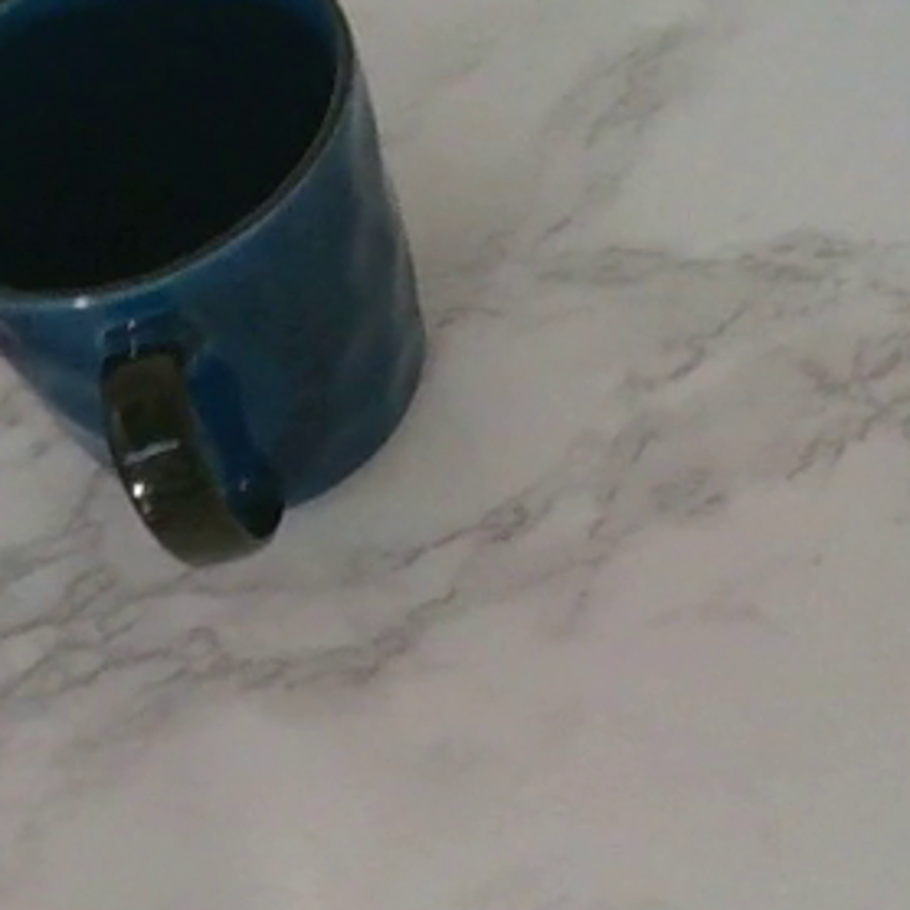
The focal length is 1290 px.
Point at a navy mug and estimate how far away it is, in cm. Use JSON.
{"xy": [132, 175], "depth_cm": 28.3}
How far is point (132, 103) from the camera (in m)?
0.268
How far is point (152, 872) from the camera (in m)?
0.257
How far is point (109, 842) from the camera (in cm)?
26.2
